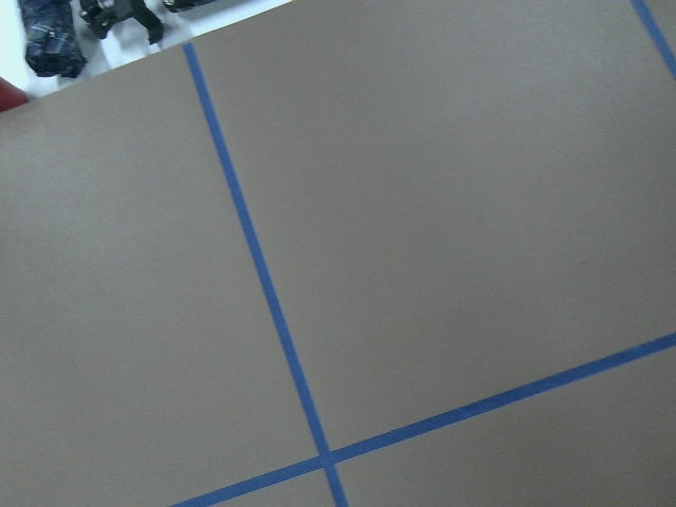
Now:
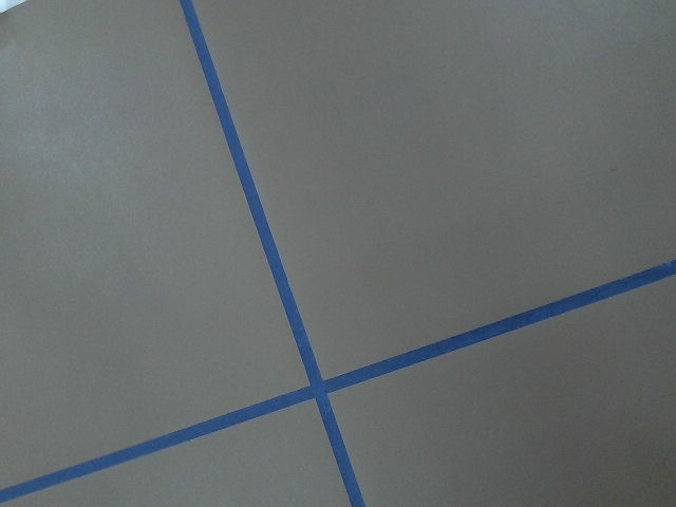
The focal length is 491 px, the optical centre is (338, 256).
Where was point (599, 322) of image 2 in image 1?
[578, 399]
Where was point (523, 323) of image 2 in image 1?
[511, 399]
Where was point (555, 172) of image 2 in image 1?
[537, 264]
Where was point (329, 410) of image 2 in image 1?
[336, 479]
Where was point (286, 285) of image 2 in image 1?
[296, 361]
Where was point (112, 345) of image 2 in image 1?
[129, 416]
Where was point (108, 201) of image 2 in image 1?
[129, 278]
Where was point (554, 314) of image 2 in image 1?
[538, 391]
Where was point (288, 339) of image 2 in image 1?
[298, 412]
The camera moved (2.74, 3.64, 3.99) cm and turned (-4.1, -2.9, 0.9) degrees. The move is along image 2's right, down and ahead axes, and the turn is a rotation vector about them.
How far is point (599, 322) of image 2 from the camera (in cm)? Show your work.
Match in image 1: (578, 399)
Lens distortion: small
With the camera's turn undone = (578, 399) rotated by (4.1, 2.9, -0.9) degrees = (607, 361)
Shift in y = 361 - 322 = 39 px
Pixels from centre = 361 - 256 = 105 px
Depth = (focal length * move down - pixels from centre * move ahead) / shift = (491 * 3.64 - 105 * 3.99) / 39 = (1787.24 - 418.95) / 39 = 1368.29 / 39 = 35.1 cm
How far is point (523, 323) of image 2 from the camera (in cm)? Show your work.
Match in image 1: (511, 399)
Lens distortion: small
With the camera's turn undone = (511, 399) rotated by (4.1, 2.9, -0.9) degrees = (538, 361)
Shift in y = 361 - 323 = 38 px
Pixels from centre = 361 - 256 = 105 px
Depth = (focal length * move down - pixels from centre * move ahead) / shift = (491 * 3.64 - 105 * 3.99) / 38 = (1787.24 - 418.95) / 38 = 1368.29 / 38 = 36.0 cm
